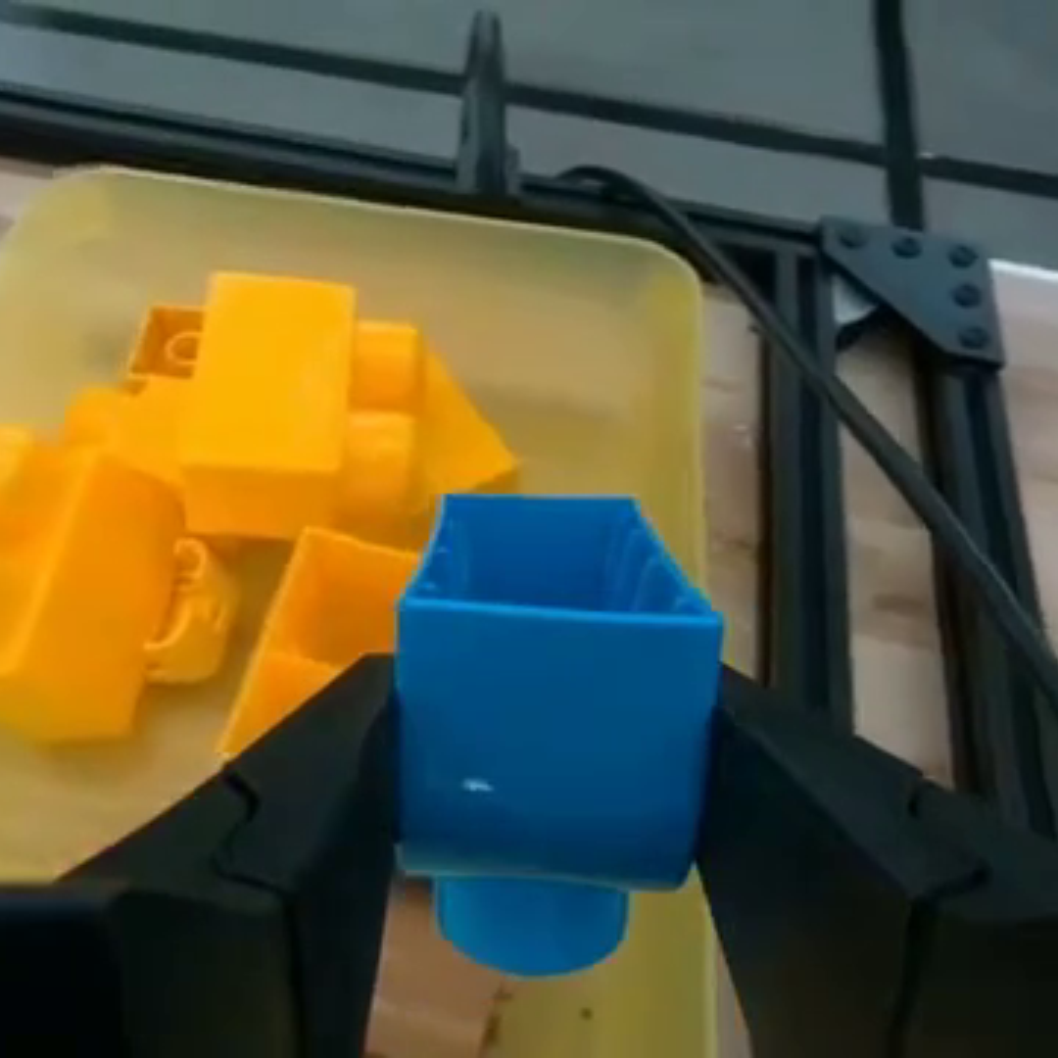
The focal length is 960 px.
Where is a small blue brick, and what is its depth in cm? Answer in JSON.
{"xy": [556, 706], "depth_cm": 9.3}
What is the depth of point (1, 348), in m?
0.250
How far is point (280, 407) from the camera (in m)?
0.232
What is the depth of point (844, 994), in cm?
6.9
